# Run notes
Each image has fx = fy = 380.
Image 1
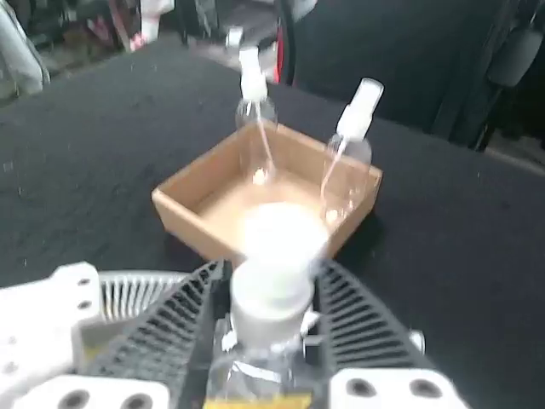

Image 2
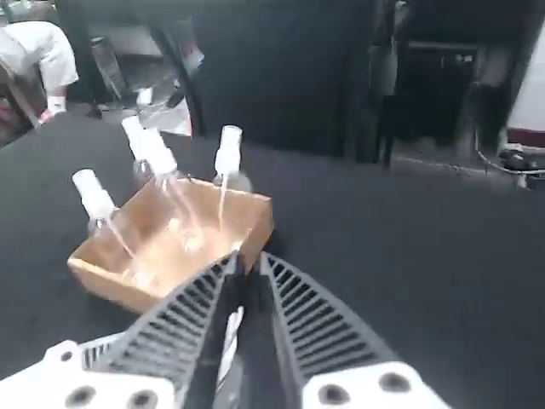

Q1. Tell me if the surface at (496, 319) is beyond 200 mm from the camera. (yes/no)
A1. yes

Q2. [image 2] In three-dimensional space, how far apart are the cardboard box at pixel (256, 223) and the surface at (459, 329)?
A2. 203 mm

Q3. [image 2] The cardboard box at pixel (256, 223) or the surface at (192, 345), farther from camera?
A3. the cardboard box at pixel (256, 223)

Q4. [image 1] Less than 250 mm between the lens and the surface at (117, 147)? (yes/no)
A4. no

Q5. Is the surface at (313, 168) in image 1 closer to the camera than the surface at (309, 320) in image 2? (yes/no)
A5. no

